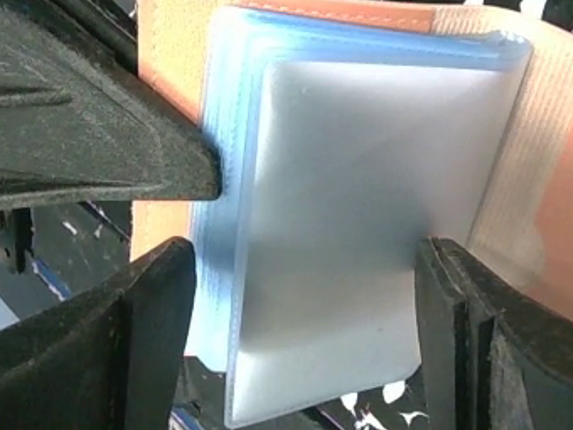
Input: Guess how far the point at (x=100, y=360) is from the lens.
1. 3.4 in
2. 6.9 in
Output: 1
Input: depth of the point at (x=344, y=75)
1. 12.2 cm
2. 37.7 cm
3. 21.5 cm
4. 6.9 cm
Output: 1
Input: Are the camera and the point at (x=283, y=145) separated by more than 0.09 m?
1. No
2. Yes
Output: 2
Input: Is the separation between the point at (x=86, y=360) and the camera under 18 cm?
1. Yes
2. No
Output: 1
